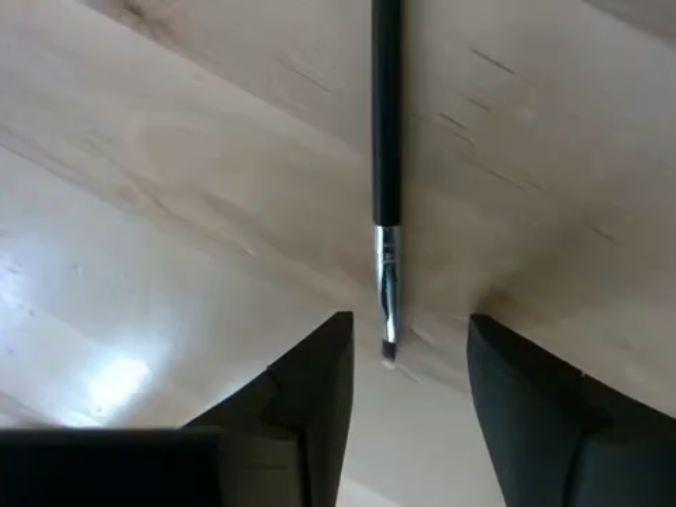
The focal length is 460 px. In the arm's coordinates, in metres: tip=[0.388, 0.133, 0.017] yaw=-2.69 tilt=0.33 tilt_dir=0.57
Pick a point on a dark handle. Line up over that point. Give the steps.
Dark handle: pixel (382, 141)
Spot straight below the gripper: (426, 329)
Gap right in the picture ≈ -0.010 m
Gap up in the picture ≈ 0.046 m
Picture right, in the arm's axes = (cos(yaw), sin(yaw)) = (cos(-2.69), sin(-2.69)) = (-0.900, -0.436)
Picture up, in the arm's axes = (-sin(yaw), cos(yaw)) = (0.436, -0.900)
Move = gap right · picture right + gap up · picture up = -0.010 · (-0.900, -0.436) + 0.046 · (0.436, -0.900) = (0.029, -0.037) m
Goal = tip + move = (0.388, 0.133) + (0.029, -0.037) = (0.417, 0.096) m
Distance to move = √(0.029² + (-0.037)²) = 0.047 m
Lined up before moving (within 0.02 m)? 0.047 ≥ 0.02, so no
